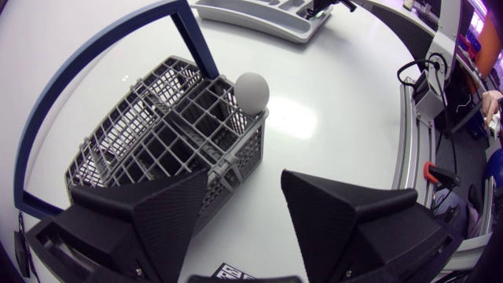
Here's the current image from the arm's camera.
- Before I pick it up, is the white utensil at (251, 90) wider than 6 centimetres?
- no
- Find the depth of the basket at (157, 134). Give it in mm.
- It's roughly 148 millimetres from the lens.
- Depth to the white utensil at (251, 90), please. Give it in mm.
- Maybe 128 millimetres.
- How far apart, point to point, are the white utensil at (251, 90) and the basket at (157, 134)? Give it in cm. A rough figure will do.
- It's about 9 centimetres.
